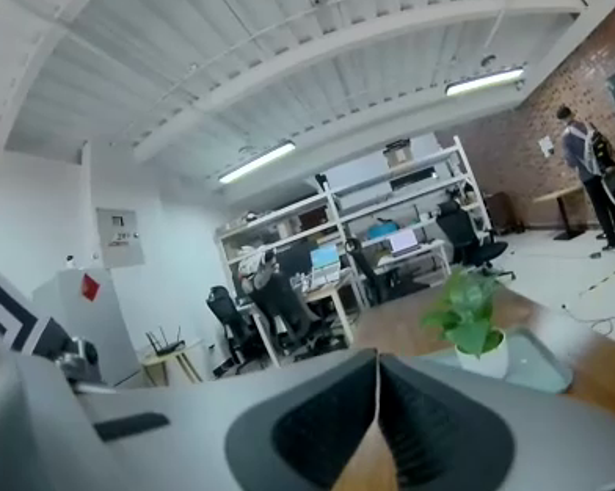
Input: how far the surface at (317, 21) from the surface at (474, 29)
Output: ~184 centimeters.
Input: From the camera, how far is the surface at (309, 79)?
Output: ~231 centimeters.
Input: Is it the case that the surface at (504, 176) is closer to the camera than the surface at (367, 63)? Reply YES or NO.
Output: NO.
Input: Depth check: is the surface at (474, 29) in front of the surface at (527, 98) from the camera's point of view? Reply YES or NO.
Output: YES.
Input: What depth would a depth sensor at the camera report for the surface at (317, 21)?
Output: ~154 centimeters.
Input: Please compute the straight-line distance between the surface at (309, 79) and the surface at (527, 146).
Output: ~397 centimeters.
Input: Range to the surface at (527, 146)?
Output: ~282 centimeters.
